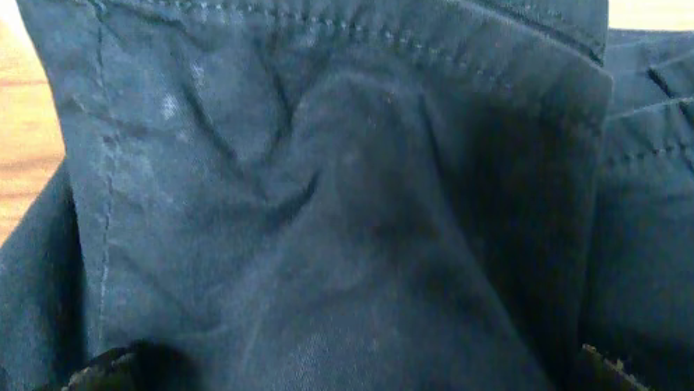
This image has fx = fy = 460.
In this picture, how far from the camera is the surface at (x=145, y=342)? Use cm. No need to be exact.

Looks like 10 centimetres.

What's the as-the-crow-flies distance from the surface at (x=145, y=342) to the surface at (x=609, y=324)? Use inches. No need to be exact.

Somewhere around 4 inches.

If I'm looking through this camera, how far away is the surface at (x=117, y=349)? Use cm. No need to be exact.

The depth is 9 centimetres.

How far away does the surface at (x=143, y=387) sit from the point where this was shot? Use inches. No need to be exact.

Close to 4 inches.

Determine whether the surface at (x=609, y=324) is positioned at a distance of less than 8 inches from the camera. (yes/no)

Yes.

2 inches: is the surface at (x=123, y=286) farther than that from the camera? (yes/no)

Yes.

